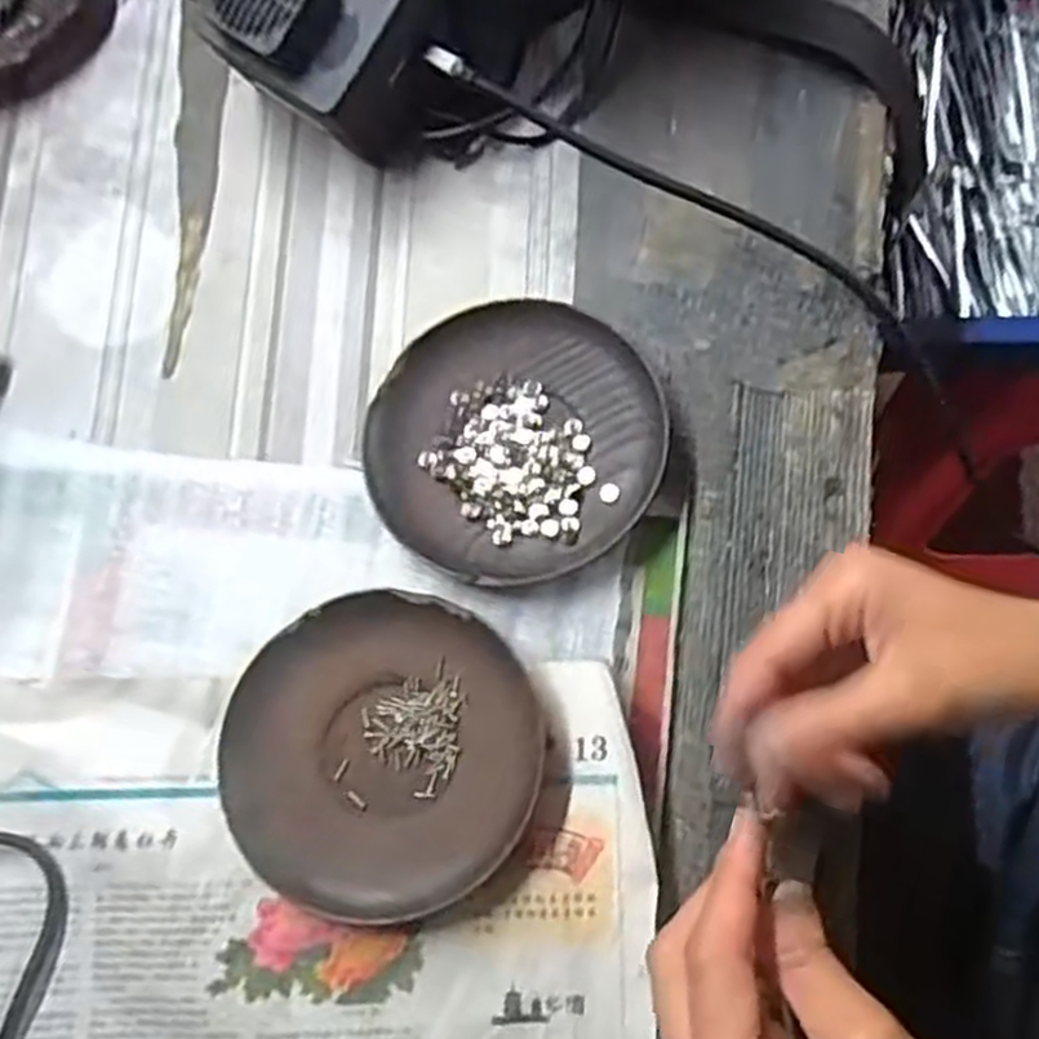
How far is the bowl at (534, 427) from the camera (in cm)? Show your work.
Opposite edges: (361, 445), (670, 445)
Real size ≈ 12.3 cm
Apparent size = 670 − 361 = 309 px
Focal length ≈ 930 px
Depth = focal length × real size ÷ apparent size = 930 × 12.3 ÷ 309 = 37.0 cm
